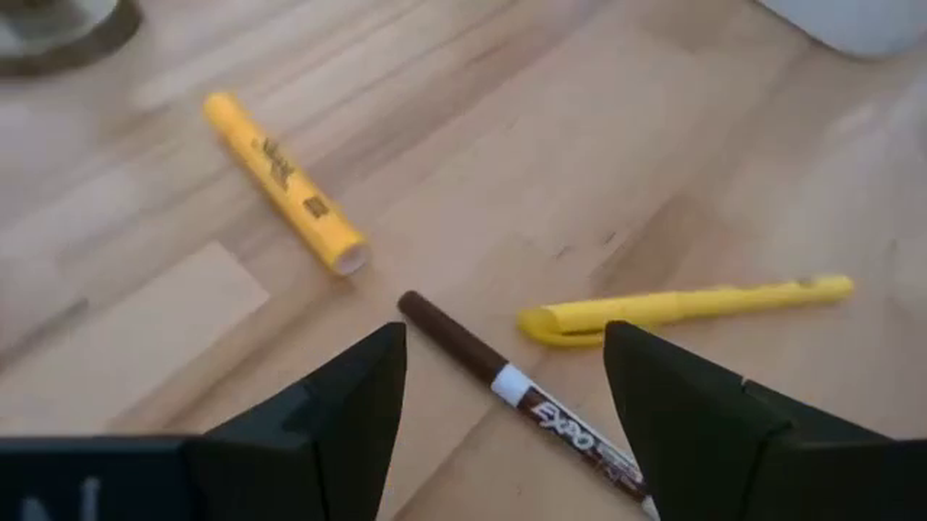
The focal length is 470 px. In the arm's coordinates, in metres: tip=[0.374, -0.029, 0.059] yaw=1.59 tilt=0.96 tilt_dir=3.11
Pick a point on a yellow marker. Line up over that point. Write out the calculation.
Yellow marker: pixel (310, 210)
Spot straight below the gripper: (481, 426)
Error right in the image: about -0.071 m
Error up in the image: about 0.078 m
Image right, in the arm's axes = (cos(yaw), sin(yaw)) = (cos(1.59), sin(1.59)) = (-0.019, 1.000)
Image up, in the arm's axes = (-sin(yaw), cos(yaw)) = (-1.000, -0.019)
Move = error right * image right + error up * image up = -0.071 * (-0.019, 1.000) + 0.078 * (-1.000, -0.019) = (-0.077, -0.072) m
Goal = tip + move = (0.374, -0.029) + (-0.077, -0.072) = (0.297, -0.101) m
Length of the move = sqrt((-0.077)^2 + (-0.072)^2) = 0.105 m
Already lined up (within 0.02 m)? 0.105 >= 0.02, so no
